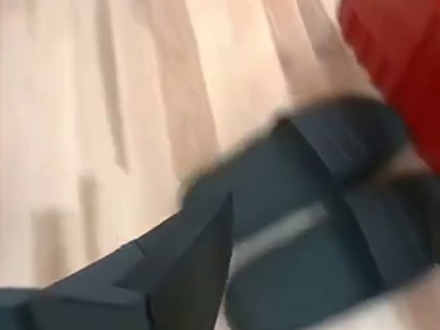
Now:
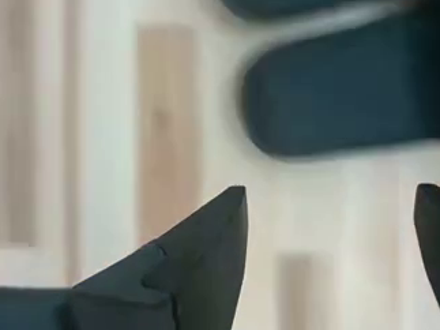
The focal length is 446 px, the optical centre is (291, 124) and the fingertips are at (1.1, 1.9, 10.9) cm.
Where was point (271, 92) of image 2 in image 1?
[252, 292]
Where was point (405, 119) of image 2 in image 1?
[346, 285]
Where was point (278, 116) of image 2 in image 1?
[257, 311]
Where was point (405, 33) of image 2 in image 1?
[328, 229]
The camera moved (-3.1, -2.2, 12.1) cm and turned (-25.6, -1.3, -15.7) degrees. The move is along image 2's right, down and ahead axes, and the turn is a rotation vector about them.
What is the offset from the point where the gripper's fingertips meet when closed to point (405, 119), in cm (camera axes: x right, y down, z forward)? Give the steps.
In image 1: (346, 285)
Lens distortion: small
With the camera's turn undone = (346, 285) rotated by (25.6, 1.3, 15.7) degrees = (336, 91)
Disparity in x = 336 - 405 = -69 px
Pixels from centre = 336 - 291 = 45 px
Depth = (focal length * move right - pixels from centre * move ahead) / disparity = (446 * (-3.1) - 45 * 12.1) / (-69) = (-1382.6 - 544.5) / (-69) = -1927.1 / (-69) = 27.9 cm
Right of the camera = (x - centre x) * depth / focal length = (405 - 291) * 27.9 / 446 = 7.1 cm
Down from the camera = (y - centre y) * depth / focal length = (119 - 124) * 27.9 / 446 = -0.3 cm
From the fingertips = (right, down, depth) - fingertips = (7.1, -0.3, 27.9) - (1.1, 1.9, 10.9) = (6.0, -2.2, 17.0) cm
Between the fingers? no
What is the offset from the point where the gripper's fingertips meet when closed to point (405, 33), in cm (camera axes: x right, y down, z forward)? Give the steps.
In image 1: (328, 229)
Lens distortion: small
With the camera's turn undone = (328, 229) rotated by (25.6, 1.3, 15.7) degrees = (336, 36)
Disparity in x = 336 - 405 = -69 px
Pixels from centre = 336 - 291 = 45 px
Depth = (focal length * move right - pixels from centre * move ahead) / disparity = (446 * (-3.1) - 45 * 12.1) / (-69) = (-1382.6 - 544.5) / (-69) = -1927.1 / (-69) = 27.9 cm
Right of the camera = (x - centre x) * depth / focal length = (405 - 291) * 27.9 / 446 = 7.1 cm
Down from the camera = (y - centre y) * depth / focal length = (33 - 124) * 27.9 / 446 = -5.7 cm
From the fingertips = (right, down, depth) - fingertips = (7.1, -5.7, 27.9) - (1.1, 1.9, 10.9) = (6.0, -7.6, 17.0) cm
Between the fingers? no
